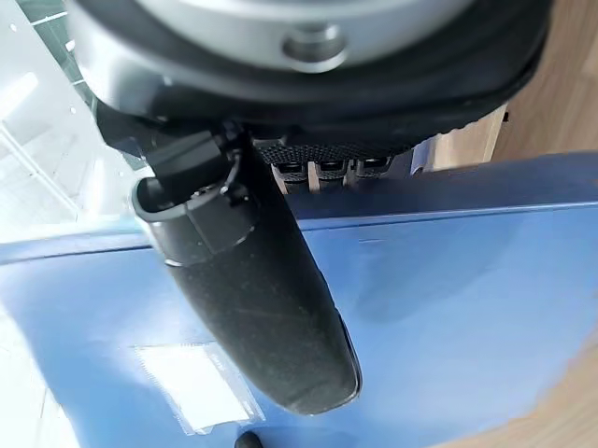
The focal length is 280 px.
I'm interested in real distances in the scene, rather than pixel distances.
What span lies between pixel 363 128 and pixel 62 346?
17.7cm

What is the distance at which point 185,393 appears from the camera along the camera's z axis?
6.72 inches

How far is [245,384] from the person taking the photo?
0.545 feet

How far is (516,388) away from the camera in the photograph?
18.9cm

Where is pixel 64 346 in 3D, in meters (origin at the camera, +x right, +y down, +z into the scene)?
(-0.119, 0.058, 0.145)

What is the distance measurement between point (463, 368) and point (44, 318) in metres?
0.230

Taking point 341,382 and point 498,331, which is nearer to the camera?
point 341,382

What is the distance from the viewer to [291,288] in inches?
2.73

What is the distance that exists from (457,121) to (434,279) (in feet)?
0.299

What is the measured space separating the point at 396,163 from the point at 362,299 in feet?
0.214

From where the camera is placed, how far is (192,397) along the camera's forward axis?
0.568ft

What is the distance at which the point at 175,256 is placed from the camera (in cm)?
6.0

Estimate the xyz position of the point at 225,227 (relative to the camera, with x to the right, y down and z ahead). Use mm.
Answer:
(-15, -1, 58)

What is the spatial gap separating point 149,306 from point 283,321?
0.091 meters

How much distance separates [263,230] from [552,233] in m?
0.135

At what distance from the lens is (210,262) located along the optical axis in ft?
0.199

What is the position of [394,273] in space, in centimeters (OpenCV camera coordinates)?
(4.5, 1.8, 13.0)

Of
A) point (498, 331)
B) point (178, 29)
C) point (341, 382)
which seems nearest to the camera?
point (178, 29)

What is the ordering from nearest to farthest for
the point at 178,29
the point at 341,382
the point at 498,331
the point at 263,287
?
1. the point at 178,29
2. the point at 263,287
3. the point at 341,382
4. the point at 498,331

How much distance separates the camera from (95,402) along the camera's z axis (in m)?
0.172

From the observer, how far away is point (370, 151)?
2.93 inches

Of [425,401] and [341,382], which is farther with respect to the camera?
[425,401]

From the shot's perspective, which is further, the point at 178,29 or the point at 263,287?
the point at 263,287
